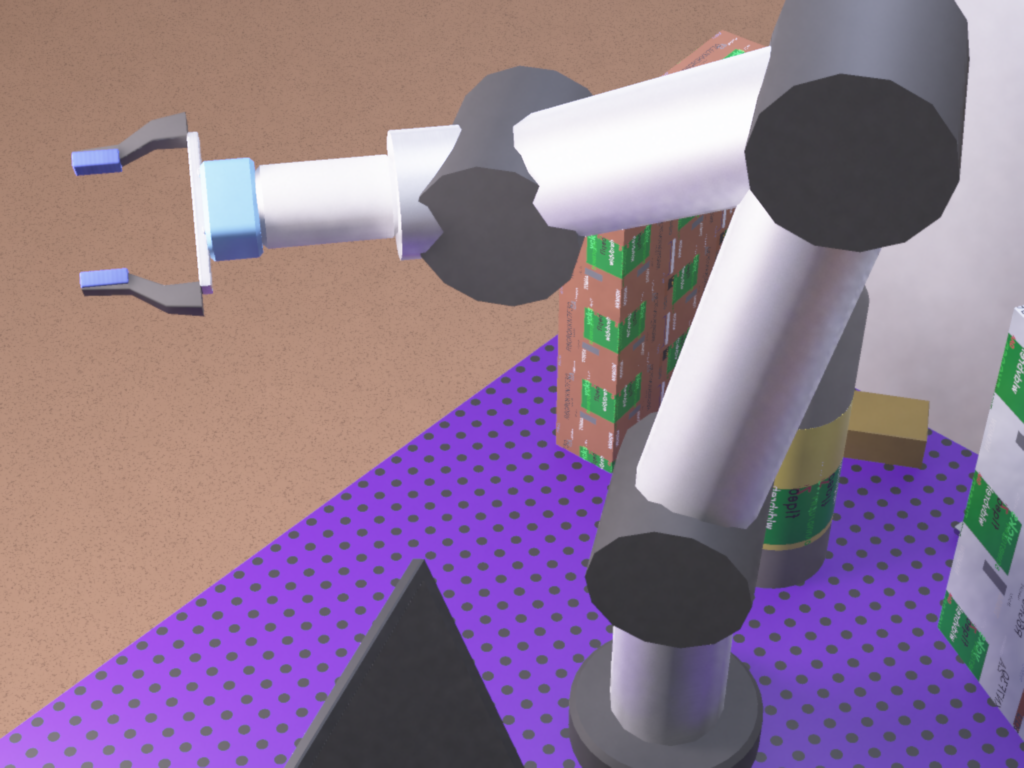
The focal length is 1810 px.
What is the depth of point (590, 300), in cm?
127.0
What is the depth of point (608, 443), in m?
1.346
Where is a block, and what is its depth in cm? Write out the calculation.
Position in the image: (887, 429)
Opposite edges: (883, 462), (892, 396)
Span in the image = sqrt((892 - 883)**2 + (462 - 396)**2) = 67 px
Real span ~ 5.2 cm
Distance = focal length * real span / span in the image = 1810 * 5.2 / 67 = 140.5 cm
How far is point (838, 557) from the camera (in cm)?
130.1
